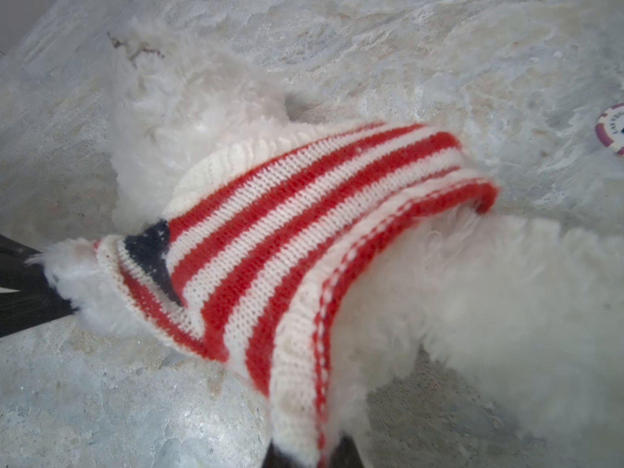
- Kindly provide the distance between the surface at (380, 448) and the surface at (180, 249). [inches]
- I get 5.4 inches.
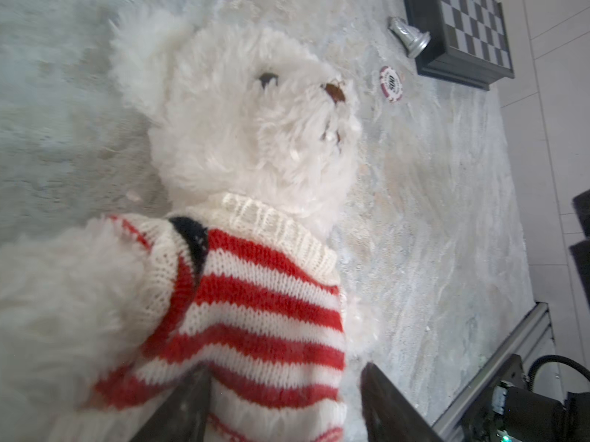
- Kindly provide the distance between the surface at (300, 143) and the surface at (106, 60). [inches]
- I get 5.4 inches.
